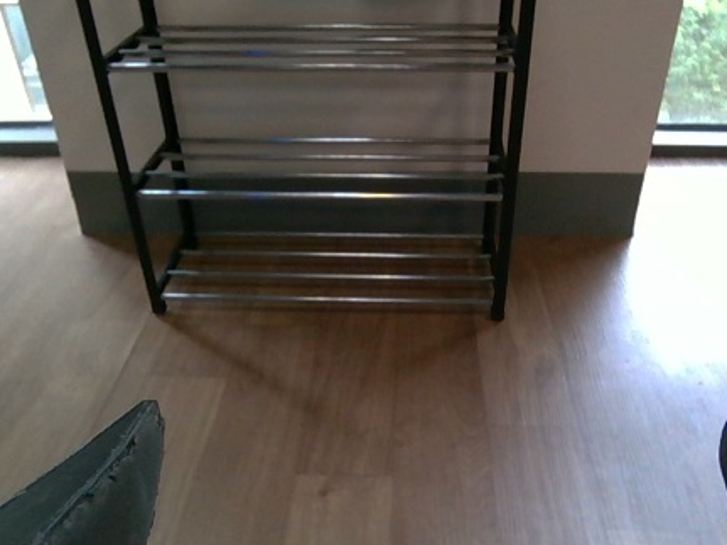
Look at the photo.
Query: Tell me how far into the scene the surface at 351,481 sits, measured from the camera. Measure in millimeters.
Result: About 732 mm.
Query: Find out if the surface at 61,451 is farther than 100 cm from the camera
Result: No.
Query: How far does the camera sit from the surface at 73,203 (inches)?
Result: About 51.3 in.
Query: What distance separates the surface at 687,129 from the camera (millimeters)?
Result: About 1436 mm.
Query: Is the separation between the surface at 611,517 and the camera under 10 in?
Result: No.
